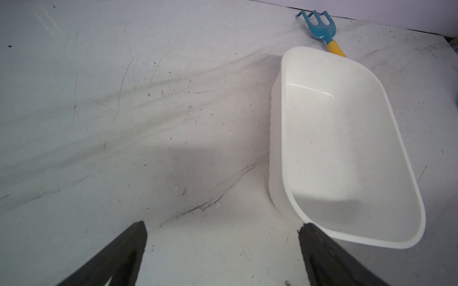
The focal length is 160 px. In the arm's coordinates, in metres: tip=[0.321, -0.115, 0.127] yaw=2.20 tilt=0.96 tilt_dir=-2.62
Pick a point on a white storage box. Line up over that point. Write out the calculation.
White storage box: pixel (346, 148)
Going straight down, the gripper lands at: (210, 231)
Error right in the picture ≈ 0.219 m
Error up in the picture ≈ 0.114 m
Picture right, in the arm's axes = (cos(yaw), sin(yaw)) = (cos(2.20), sin(2.20)) = (-0.589, 0.808)
Picture up, in the arm's axes = (-sin(yaw), cos(yaw)) = (-0.808, -0.589)
Move = error right × picture right + error up × picture up = 0.219 × (-0.589, 0.808) + 0.114 × (-0.808, -0.589) = (-0.221, 0.110) m
New position = tip + move = (0.321, -0.115) + (-0.221, 0.110) = (0.100, -0.005) m
Length of the move = √((-0.221)² + 0.110²) = 0.247 m
Lined up to begin with (within 0.02 m)? 0.247 ≥ 0.02, so no
